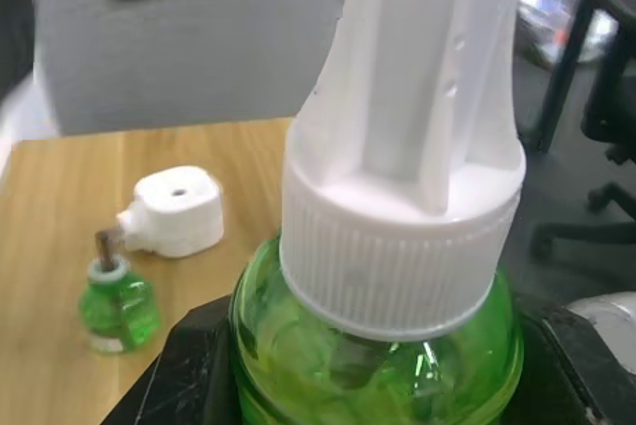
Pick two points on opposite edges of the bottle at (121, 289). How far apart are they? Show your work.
Real span ≈ 3.6 cm
Endpoints: (80, 304), (145, 281)
Span in pixels = √((145 - 80)² + (304 - 281)²) = 69 px
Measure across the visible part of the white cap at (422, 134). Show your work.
Real span ≈ 2.5 cm
Endpoints: (288, 134), (516, 134)
Span in pixels = 516 - 288 = 228 px
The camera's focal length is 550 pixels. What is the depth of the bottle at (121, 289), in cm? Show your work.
Distance = focal length × real span / span in pixels = 550 × 3.6 / 69 = 28.7 cm
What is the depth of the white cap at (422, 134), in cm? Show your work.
Distance = focal length × real span / span in pixels = 550 × 2.5 / 228 = 6.0 cm
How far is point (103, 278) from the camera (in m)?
0.29
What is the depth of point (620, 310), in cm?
32.7
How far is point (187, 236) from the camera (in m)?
0.37
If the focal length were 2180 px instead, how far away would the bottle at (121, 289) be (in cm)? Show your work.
Distance = focal length × real span / span in pixels = 2180 × 3.6 / 69 = 113.7 cm
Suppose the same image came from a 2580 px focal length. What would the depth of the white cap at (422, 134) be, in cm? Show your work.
Distance = focal length × real span / span in pixels = 2580 × 2.5 / 228 = 28.3 cm
